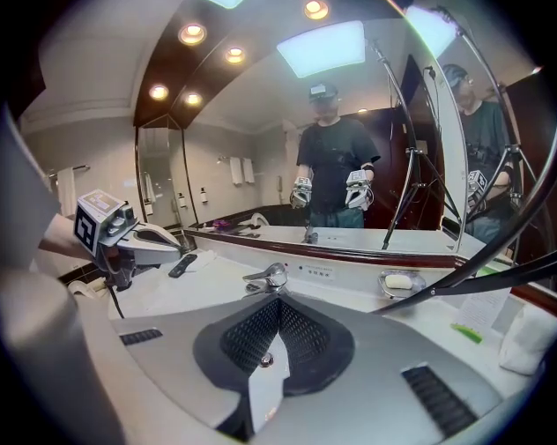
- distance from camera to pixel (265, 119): 167.1 centimetres.
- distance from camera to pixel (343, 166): 76.3 centimetres.
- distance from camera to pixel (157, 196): 105.9 centimetres.
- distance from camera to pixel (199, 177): 134.8 centimetres.
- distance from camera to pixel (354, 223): 82.4 centimetres.
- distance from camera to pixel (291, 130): 174.4 centimetres.
